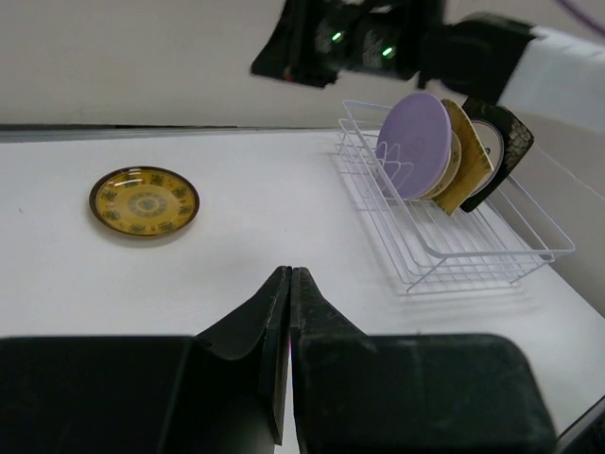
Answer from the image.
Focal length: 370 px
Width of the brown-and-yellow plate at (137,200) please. about 5.8 inches
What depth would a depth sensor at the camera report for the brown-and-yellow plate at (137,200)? about 21.1 inches
